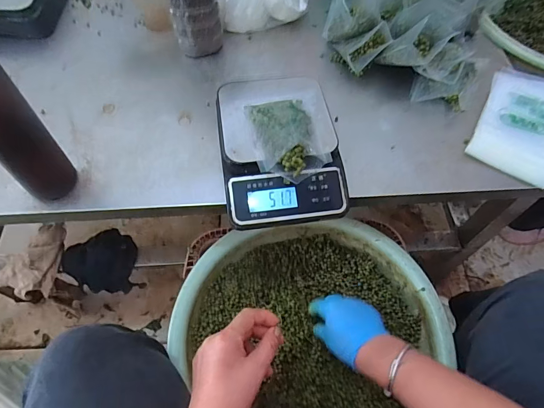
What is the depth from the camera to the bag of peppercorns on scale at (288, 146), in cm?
46.8
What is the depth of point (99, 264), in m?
0.681
